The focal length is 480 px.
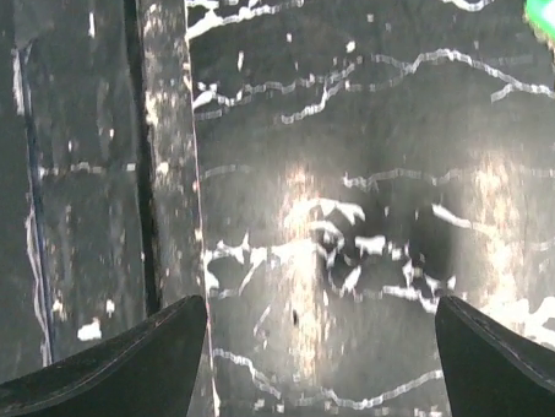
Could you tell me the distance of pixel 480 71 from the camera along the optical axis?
213 millimetres

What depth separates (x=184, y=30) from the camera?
25.9cm

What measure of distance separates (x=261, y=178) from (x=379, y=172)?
0.191 ft

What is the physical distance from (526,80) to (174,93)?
0.173 meters

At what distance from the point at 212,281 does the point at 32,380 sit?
0.171 metres

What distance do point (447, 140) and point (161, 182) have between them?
15.1 cm

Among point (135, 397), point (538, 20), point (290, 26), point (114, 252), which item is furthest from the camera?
point (114, 252)

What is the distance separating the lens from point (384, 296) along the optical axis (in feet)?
0.754

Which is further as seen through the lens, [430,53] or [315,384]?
[315,384]

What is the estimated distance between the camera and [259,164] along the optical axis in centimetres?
24.3

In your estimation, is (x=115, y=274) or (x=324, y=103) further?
(x=115, y=274)

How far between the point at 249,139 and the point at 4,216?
151mm

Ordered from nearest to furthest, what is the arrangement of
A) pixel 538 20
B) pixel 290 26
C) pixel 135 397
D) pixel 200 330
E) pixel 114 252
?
pixel 135 397, pixel 200 330, pixel 538 20, pixel 290 26, pixel 114 252

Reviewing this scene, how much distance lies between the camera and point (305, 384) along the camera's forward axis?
0.243m

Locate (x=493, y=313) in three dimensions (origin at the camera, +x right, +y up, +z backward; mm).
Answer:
(102, -49, -216)

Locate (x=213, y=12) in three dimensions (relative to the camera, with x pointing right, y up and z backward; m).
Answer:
(-0.030, 0.095, -0.245)

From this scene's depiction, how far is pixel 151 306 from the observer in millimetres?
272

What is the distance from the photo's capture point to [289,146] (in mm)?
239

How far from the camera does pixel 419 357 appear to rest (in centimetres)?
22.7

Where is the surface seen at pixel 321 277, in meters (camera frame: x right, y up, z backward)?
(0.022, -0.035, -0.238)

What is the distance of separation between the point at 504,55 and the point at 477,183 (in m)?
0.057

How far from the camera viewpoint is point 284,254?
24.3 cm
